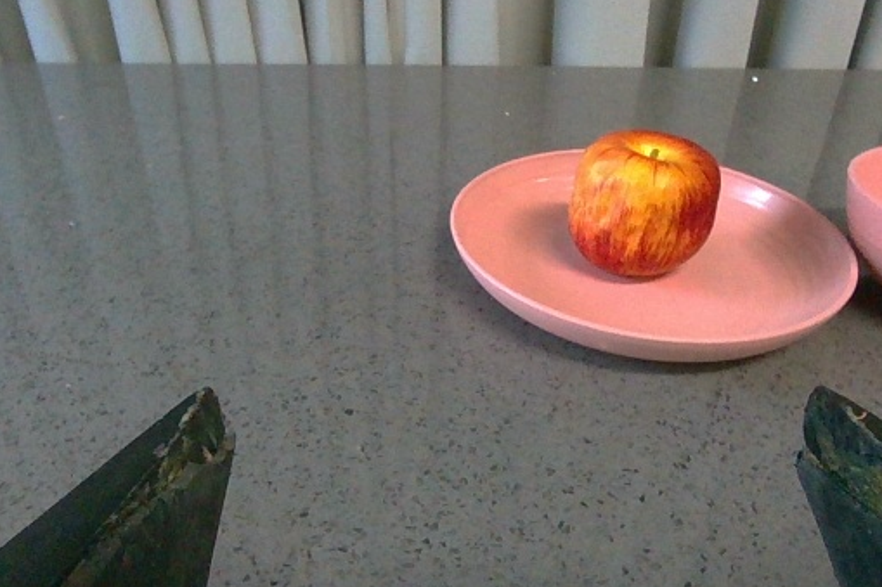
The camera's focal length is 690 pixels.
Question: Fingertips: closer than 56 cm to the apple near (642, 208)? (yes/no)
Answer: yes

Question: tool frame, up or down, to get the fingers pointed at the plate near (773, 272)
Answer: down

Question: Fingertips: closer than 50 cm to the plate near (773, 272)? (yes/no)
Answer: yes

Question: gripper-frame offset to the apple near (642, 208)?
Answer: 8.2 cm right, then 6.8 cm down, then 19.9 cm forward

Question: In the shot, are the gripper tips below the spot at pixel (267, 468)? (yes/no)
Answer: no

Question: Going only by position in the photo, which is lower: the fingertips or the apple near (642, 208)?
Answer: the fingertips

